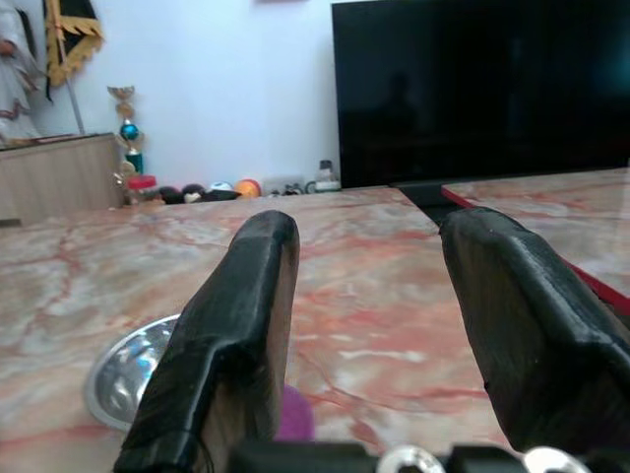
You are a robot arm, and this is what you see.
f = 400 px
I want the one farther from the camera, the spot at <45, 239> or the spot at <512, 287>.
Answer:
the spot at <45, 239>
Tell me: the spot at <47, 189> or the spot at <26, 268>, which is nearer the camera?
Answer:
the spot at <26, 268>
Estimate the distance between the camera and the spot at <16, 305>. Measure in m.
Answer:
0.507 metres
Camera distance of the spot at <372, 421> (m)?
Answer:
0.274 metres
Say how far the spot at <119, 262> is from the spot at <47, 189>. Measure in m.
Answer:
0.608 metres
distance camera the spot at <119, 262>
Measure in m.
Answer:
0.646 metres
How far do you reckon the spot at <372, 421> is from the spot at <16, 305> (m)?
Answer:
0.488 metres
